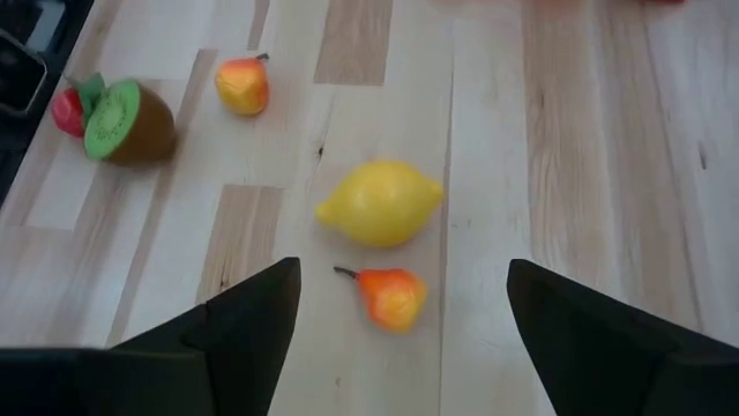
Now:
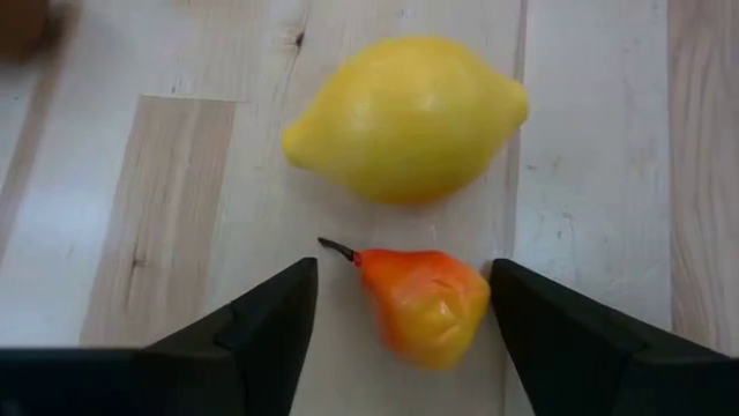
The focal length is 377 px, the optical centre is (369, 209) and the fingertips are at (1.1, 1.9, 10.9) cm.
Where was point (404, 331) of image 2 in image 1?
[381, 309]
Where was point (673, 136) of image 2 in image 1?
[531, 206]
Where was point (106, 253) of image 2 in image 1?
[204, 278]
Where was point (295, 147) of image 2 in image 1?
[322, 216]
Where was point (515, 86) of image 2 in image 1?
[435, 184]
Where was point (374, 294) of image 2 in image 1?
[365, 292]
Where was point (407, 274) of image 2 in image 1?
[382, 280]
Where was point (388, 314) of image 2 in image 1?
[373, 302]
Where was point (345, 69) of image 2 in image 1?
[352, 177]
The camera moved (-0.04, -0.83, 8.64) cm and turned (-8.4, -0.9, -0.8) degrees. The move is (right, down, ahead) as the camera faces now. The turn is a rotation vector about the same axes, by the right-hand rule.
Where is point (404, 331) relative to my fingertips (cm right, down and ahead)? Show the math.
Same point in image 1: (381, 309)
Lens distortion: small
Corrected for the turn = (381, 309) rotated by (8.4, 0.9, 0.8) degrees = (386, 252)
Disparity in y = 252 - 331 = -79 px
Pixels from centre = 252 - 209 = 43 px
Depth = (focal length * move down - pixels from centre * move ahead) / disparity = (377 * (-0.83) - 43 * 8.64) / (-79) = (-312.91 - 371.52) / (-79) = -684.43 / (-79) = 8.7 cm
Right of the camera = (x - centre x) * depth / focal length = (404 - 369) * 8.7 / 377 = 0.8 cm
Down from the camera = (y - centre y) * depth / focal length = (331 - 209) * 8.7 / 377 = 2.8 cm
From the fingertips = (right, down, depth) - fingertips = (0.8, 2.8, 8.7) - (1.1, 1.9, 10.9) = (-0.3, 0.9, -2.2) cm
Would the fingertips close on that exact spot? yes
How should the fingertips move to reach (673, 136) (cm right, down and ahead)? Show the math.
Same point in image 1: (531, 206)
Lens distortion: small
Corrected for the turn = (531, 206) rotated by (8.4, 0.9, 0.8) degrees = (540, 152)
Disparity in x = 540 - 673 = -133 px
Pixels from centre = 540 - 369 = 171 px
Depth = (focal length * move right - pixels from centre * move ahead) / disparity = (377 * (-0.04) - 171 * 8.64) / (-133) = (-15.08 - 1477.44) / (-133) = -1492.52 / (-133) = 11.2 cm
Right of the camera = (x - centre x) * depth / focal length = (673 - 369) * 11.2 / 377 = 9.0 cm
Down from the camera = (y - centre y) * depth / focal length = (136 - 209) * 11.2 / 377 = -2.2 cm
From the fingertips = (right, down, depth) - fingertips = (9.0, -2.2, 11.2) - (1.1, 1.9, 10.9) = (7.9, -4.1, 0.3) cm
Would the fingertips close on that exact spot? no
